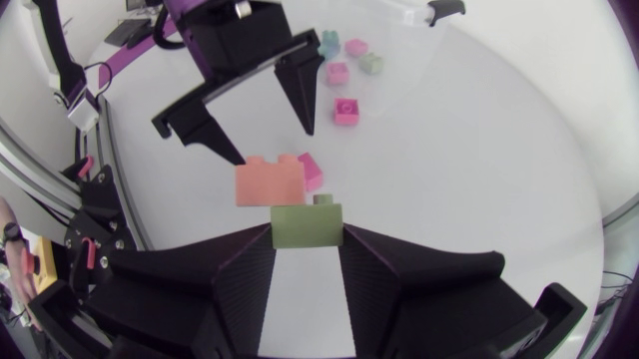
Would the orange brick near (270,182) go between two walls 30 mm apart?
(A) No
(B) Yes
B
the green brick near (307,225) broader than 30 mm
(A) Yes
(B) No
B
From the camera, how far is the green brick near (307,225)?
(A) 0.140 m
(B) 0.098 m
B
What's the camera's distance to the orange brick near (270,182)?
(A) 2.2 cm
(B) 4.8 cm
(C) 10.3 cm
C
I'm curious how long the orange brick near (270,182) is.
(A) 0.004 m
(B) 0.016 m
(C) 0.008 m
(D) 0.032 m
D
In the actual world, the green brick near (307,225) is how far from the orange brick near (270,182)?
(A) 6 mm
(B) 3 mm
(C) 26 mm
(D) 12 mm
C
